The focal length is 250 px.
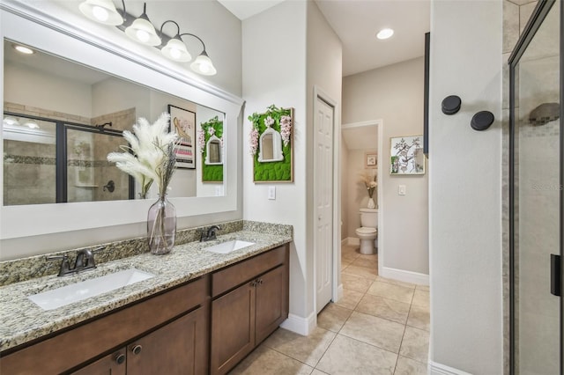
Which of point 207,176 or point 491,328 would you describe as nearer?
point 491,328

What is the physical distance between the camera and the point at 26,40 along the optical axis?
3.90ft

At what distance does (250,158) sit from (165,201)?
983 millimetres

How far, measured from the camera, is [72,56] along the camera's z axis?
1.33 meters

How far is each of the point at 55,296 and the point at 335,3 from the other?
2.89 metres

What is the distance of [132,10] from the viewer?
1.59 m

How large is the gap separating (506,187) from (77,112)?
2462 mm

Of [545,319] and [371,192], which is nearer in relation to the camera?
[545,319]

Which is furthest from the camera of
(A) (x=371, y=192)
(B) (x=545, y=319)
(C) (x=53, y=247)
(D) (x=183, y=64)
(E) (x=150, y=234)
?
(A) (x=371, y=192)

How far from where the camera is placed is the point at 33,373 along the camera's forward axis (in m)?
0.79

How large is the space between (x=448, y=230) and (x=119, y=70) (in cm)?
228

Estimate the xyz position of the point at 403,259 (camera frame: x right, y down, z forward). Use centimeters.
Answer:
(161, 95, 326)

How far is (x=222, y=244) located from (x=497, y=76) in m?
2.15

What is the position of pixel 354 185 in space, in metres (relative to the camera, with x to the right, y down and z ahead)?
(1.48, -0.04, 5.01)

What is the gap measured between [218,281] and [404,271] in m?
2.73

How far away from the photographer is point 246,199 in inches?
96.0

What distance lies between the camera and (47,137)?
1270 mm

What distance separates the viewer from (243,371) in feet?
5.48

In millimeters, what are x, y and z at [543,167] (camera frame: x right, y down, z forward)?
(1133, -86, 1066)

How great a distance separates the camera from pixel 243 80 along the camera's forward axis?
246 cm

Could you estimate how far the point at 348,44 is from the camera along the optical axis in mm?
2902

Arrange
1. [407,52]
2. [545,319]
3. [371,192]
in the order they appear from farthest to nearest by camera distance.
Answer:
1. [371,192]
2. [407,52]
3. [545,319]
